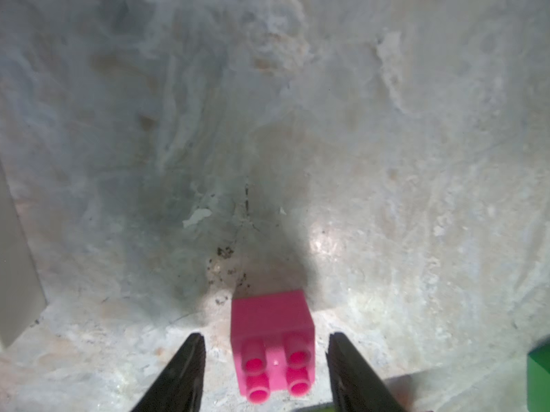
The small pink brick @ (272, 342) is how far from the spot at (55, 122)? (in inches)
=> 4.1
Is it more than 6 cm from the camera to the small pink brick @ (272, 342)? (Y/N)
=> Y
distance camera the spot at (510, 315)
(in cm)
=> 13.3
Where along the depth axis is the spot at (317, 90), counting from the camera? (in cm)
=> 7.9
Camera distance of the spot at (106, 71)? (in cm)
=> 6.8
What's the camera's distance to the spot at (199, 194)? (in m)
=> 0.085
